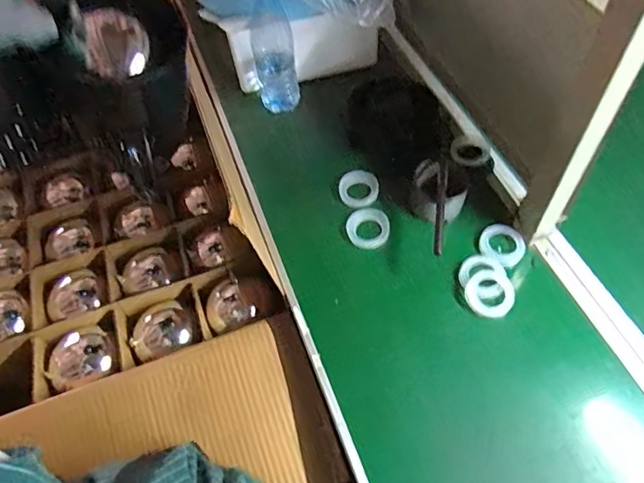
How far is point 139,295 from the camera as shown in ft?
2.38

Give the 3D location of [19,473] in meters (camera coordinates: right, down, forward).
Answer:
(-0.152, 0.117, 0.258)

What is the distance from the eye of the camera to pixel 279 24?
0.76 metres

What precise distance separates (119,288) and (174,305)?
105 millimetres

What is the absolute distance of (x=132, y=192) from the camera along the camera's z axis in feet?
2.73

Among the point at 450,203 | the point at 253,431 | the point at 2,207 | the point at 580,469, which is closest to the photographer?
the point at 580,469

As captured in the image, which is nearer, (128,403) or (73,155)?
(128,403)

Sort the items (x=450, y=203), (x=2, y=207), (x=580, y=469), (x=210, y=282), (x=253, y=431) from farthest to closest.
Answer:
1. (x=2, y=207)
2. (x=210, y=282)
3. (x=450, y=203)
4. (x=253, y=431)
5. (x=580, y=469)

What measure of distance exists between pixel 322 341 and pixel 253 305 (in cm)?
11.8

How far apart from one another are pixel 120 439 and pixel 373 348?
32.5 cm

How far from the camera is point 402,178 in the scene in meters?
0.72

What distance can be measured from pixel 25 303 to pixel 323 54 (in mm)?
597

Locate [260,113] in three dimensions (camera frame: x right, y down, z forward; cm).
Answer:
(-10.2, -21.5, 84.2)

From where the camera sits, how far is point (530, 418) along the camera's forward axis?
0.56 meters

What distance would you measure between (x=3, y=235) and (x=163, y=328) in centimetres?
32.2

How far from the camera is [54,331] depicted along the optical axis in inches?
27.54

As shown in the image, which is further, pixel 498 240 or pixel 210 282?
pixel 210 282

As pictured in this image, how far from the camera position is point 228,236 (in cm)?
79.5

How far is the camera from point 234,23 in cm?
74.8

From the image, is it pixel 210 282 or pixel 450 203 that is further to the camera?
pixel 210 282

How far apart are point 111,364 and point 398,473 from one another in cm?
40.9

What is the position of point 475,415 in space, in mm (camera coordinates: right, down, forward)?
(182, 207, 583)

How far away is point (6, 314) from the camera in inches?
28.94
